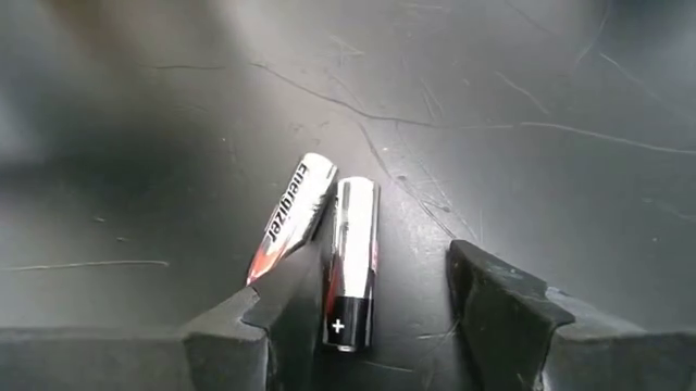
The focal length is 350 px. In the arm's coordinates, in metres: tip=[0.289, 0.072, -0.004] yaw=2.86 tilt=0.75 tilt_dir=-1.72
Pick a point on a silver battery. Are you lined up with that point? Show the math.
Silver battery: at (352, 261)
Spot straight below the gripper: (386, 258)
Gap right in the image ~ -0.010 m
Gap up in the image ~ -0.003 m
Image right, in the arm's axes = (cos(yaw), sin(yaw)) = (cos(2.86), sin(2.86)) = (-0.961, 0.278)
Image up, in the arm's axes = (-sin(yaw), cos(yaw)) = (-0.278, -0.961)
Move = gap right * image right + gap up * image up = -0.010 * (-0.961, 0.278) + (-0.003) * (-0.278, -0.961) = (0.010, 0.000) m
Target = tip + move = (0.289, 0.072) + (0.010, 0.000) = (0.299, 0.072) m
Length of the move = sqrt(0.010**2 + 0.000**2) = 0.010 m
Lined up (within 0.02 m)? 0.010 < 0.02, so yes
